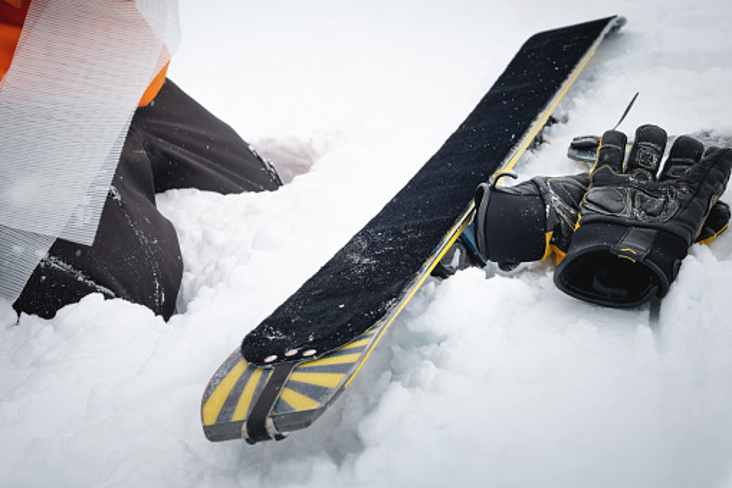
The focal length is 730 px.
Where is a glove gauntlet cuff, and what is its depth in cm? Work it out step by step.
Pixel: (620, 264)
Opposite edges: (555, 272), (685, 255)
Apparent size = √((685 - 555)² + (272 - 255)²) = 131 px
Physical size ≈ 14.9 cm
Depth = focal length · physical size / apparent size = 730 · 14.9 / 131 = 83.0 cm
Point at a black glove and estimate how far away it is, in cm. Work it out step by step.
Pixel: (527, 218)
Opposite edges: (476, 241), (586, 190)
Apparent size = √((586 - 476)² + (241 - 190)²) = 121 px
Physical size ≈ 15.2 cm
Depth = focal length · physical size / apparent size = 730 · 15.2 / 121 = 91.7 cm
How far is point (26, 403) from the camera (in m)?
0.851
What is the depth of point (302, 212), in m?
1.211
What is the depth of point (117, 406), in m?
0.849
